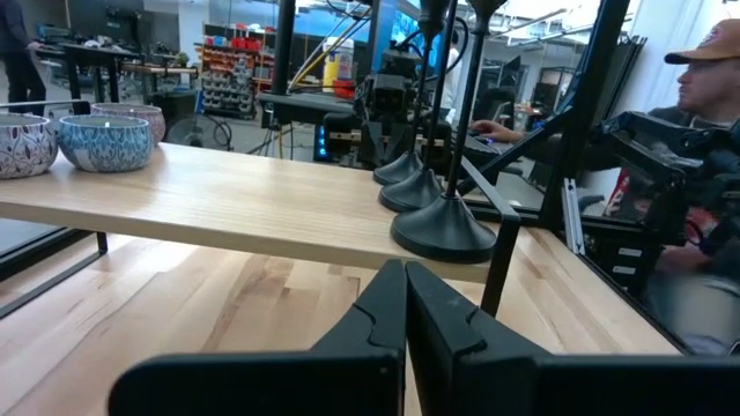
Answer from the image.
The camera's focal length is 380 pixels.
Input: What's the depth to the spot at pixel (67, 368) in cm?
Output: About 25.1 cm.
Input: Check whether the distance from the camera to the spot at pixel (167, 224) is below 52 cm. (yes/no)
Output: Yes.
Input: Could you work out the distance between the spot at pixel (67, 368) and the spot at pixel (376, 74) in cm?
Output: About 46.0 cm.
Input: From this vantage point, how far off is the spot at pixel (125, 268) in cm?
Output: About 34.8 cm.
